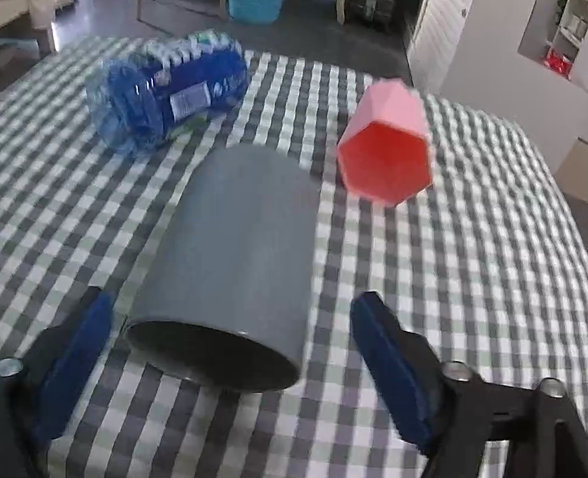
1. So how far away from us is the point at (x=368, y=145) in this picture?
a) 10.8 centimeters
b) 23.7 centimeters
b) 23.7 centimeters
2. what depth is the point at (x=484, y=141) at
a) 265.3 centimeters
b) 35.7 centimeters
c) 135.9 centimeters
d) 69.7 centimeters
b) 35.7 centimeters
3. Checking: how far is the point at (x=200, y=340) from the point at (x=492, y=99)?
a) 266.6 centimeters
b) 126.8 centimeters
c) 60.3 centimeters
b) 126.8 centimeters
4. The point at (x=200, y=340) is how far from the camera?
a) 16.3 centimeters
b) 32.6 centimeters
a) 16.3 centimeters
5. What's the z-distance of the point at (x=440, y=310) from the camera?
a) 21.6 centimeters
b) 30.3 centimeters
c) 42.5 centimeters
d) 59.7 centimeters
a) 21.6 centimeters
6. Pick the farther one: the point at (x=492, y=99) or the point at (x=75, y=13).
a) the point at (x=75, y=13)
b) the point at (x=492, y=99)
a) the point at (x=75, y=13)
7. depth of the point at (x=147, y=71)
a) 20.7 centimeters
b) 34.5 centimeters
a) 20.7 centimeters
